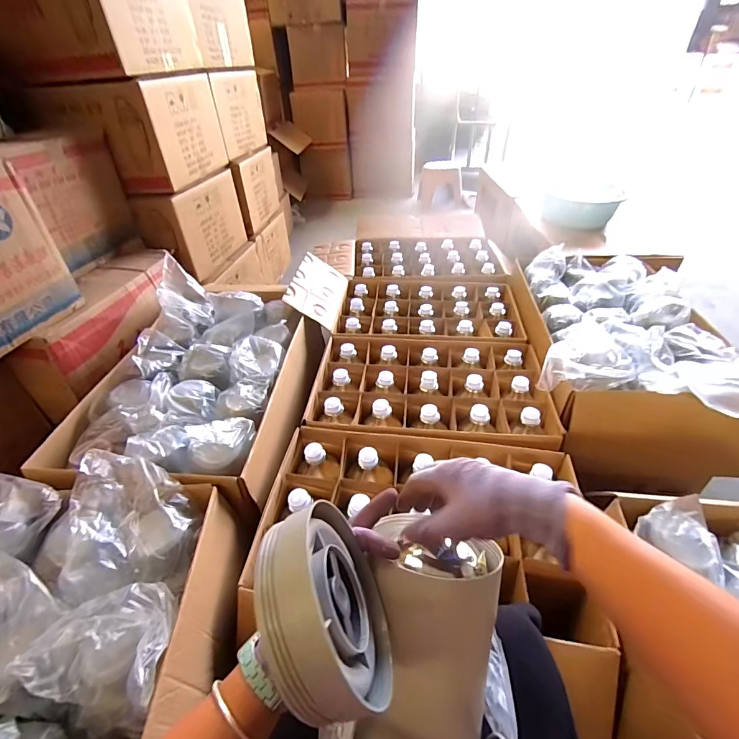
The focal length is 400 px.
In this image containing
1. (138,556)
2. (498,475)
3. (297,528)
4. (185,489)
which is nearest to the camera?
(297,528)

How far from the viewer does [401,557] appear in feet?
1.336

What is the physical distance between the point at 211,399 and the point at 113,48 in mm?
1061

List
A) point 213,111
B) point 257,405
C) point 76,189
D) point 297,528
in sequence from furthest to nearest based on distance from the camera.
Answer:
point 213,111 > point 76,189 > point 257,405 > point 297,528

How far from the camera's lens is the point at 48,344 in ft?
3.123

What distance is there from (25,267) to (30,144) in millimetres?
392

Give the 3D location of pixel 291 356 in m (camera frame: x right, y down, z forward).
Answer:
(-0.209, -0.036, 1.075)

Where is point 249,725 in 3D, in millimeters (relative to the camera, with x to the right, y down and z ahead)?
(-98, 290, 328)

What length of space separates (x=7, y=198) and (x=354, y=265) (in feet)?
3.424

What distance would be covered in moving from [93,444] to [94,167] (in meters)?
0.862

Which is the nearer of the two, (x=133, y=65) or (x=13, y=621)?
(x=13, y=621)

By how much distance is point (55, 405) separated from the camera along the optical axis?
103.2 cm

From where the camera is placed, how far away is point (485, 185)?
247.7cm

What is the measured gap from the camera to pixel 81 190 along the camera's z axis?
1167 millimetres

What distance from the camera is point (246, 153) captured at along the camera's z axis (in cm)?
182.1

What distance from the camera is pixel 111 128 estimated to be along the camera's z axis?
1249 mm

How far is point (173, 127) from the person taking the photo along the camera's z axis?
131.5 cm

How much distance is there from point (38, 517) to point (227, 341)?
22.80 inches

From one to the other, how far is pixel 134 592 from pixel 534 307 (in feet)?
3.852

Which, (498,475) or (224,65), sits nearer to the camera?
(498,475)

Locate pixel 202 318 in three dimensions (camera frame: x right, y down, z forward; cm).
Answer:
(-49.5, -15.2, 119.1)

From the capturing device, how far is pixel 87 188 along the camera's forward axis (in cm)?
118.2

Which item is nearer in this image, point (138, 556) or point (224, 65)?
point (138, 556)
